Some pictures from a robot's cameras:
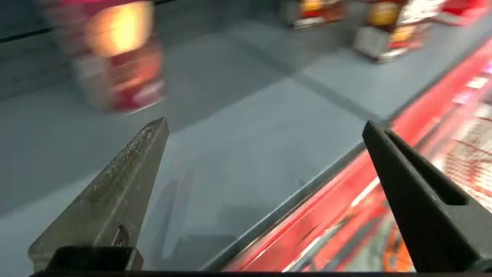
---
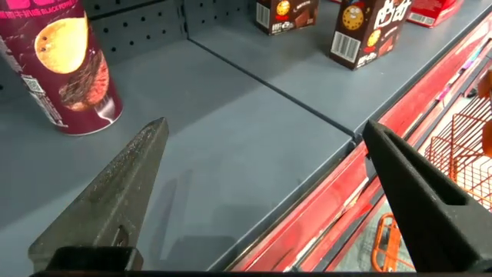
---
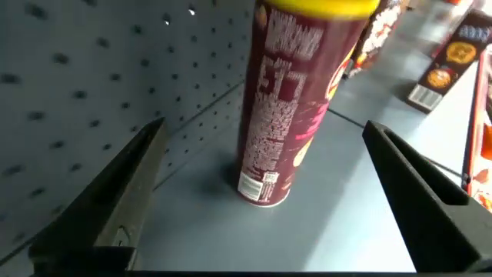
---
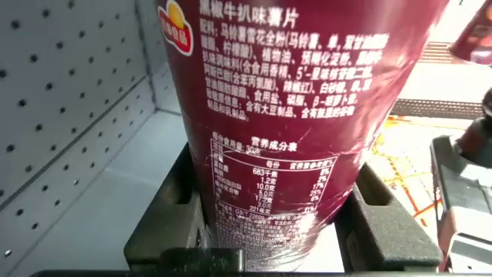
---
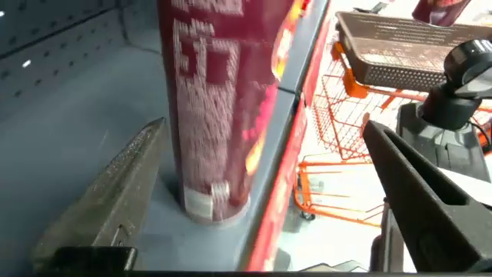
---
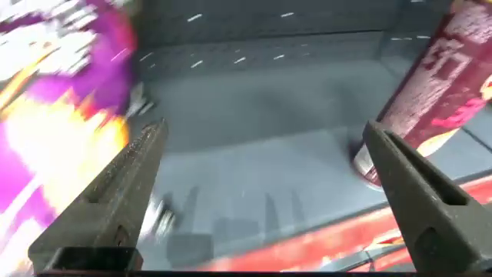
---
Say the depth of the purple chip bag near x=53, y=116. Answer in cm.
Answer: 16.0 cm
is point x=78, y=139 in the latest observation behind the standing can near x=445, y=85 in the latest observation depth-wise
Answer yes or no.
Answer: no
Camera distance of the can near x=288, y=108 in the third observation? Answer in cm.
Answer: 16.5 cm
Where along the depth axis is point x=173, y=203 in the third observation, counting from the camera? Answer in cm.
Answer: 24.4 cm
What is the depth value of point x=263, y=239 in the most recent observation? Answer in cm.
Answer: 23.8 cm
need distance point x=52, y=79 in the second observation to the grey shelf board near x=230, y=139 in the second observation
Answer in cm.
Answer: 14.6 cm
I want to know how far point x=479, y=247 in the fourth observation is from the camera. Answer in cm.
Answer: 38.9 cm
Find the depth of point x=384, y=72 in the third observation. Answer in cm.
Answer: 48.0 cm
